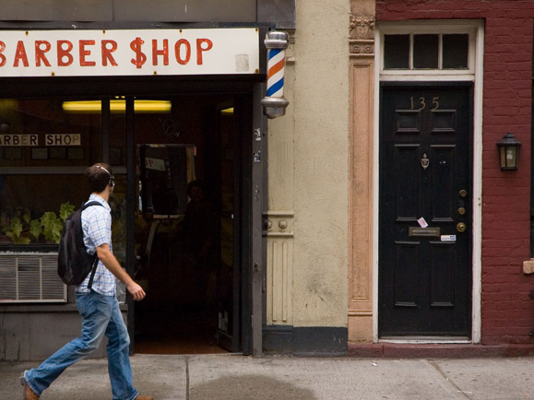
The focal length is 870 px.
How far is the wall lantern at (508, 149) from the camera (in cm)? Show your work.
Endpoints: (508, 133), (508, 171)
True size ≈ 36.8 cm
Size in pixels = 171 - 133 = 38 px
Distance = focal length · true size / size in pixels = 870 · 36.8 / 38 = 842.5 cm
